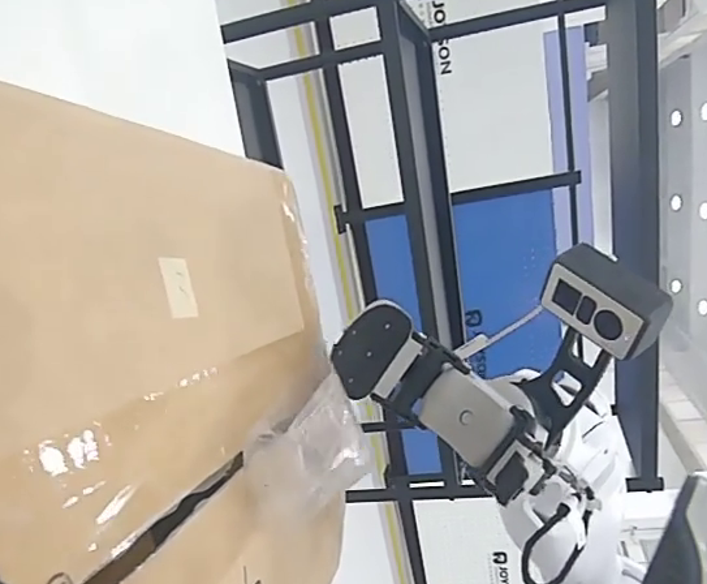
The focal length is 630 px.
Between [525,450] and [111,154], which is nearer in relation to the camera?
[111,154]

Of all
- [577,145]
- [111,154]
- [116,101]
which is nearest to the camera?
[111,154]

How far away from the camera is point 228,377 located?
239mm

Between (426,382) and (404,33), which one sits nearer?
(426,382)

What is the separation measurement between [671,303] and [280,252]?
0.679 ft

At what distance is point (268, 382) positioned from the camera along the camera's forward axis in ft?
0.899

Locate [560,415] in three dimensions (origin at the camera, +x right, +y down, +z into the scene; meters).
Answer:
(0.135, 0.078, 0.397)

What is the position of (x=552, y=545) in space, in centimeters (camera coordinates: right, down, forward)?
(12.6, 15.6, 36.5)

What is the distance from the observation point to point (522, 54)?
9.641 ft

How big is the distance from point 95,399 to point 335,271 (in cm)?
305.1

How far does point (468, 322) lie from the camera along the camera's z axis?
3.093 meters

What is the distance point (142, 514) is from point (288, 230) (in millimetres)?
188

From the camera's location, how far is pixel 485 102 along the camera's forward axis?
3.012 meters

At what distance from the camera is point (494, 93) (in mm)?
2999

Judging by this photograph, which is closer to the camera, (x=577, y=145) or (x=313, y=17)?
(x=313, y=17)

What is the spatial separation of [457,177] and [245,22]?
2199 mm

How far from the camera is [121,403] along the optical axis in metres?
0.177

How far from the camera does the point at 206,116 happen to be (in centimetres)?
65.8

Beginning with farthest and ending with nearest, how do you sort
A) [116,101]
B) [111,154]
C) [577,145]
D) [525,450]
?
[577,145], [116,101], [525,450], [111,154]

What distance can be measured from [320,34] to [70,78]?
9.264ft

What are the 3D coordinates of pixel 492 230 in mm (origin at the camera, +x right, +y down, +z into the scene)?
(652, -283, 3057)

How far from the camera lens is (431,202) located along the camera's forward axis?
1.180 m

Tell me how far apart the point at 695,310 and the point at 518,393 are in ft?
20.195
